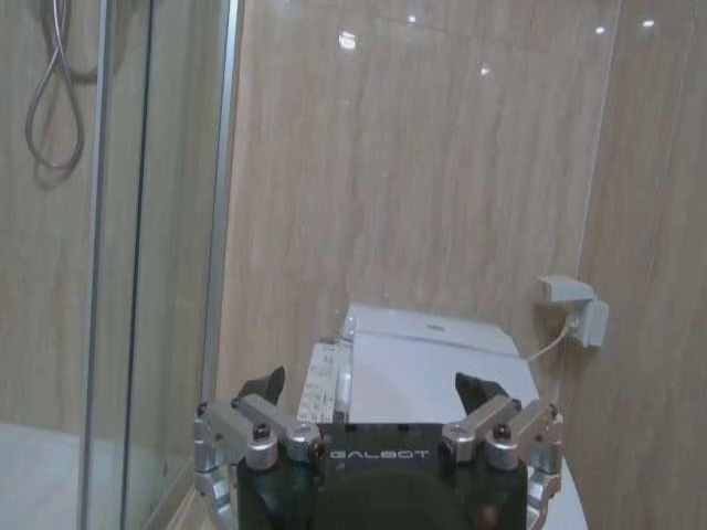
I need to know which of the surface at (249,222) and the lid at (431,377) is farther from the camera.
In this photo, of the surface at (249,222) and the lid at (431,377), the more distant one is the surface at (249,222).
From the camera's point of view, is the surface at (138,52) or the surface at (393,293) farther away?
As for the surface at (393,293) and the surface at (138,52), the farther away is the surface at (393,293).
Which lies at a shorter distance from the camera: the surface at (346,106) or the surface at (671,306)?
In the comparison between the surface at (346,106) and the surface at (671,306), the closer to the camera is the surface at (671,306).
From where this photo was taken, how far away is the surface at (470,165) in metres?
Relative to the camera, the surface at (470,165) sits at a depth of 1.028m.
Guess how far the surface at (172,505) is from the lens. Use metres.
The distance from the camera to the surface at (172,505) is 0.910m.
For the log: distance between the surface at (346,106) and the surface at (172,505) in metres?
Going straight from the surface at (346,106) to the surface at (172,505) covers 0.906m.
